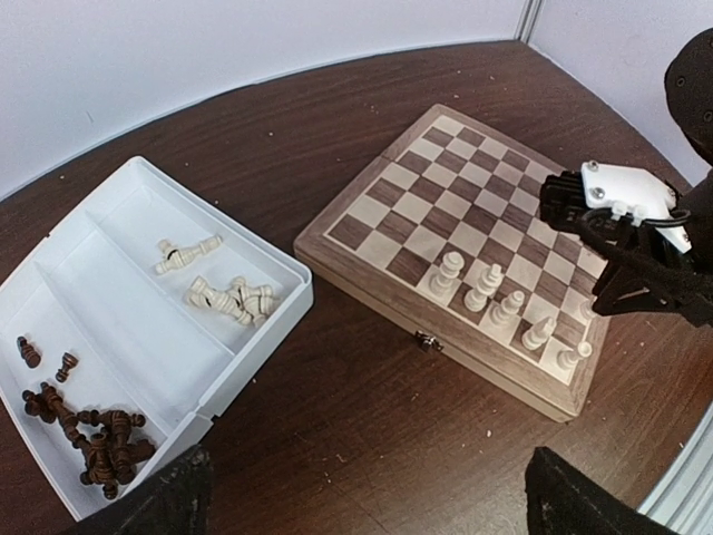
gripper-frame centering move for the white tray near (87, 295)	Left by 0.28m, then down by 0.06m
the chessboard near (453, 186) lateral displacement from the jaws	Right by 0.09m
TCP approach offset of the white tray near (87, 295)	0.21m
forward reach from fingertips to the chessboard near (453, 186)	0.32m
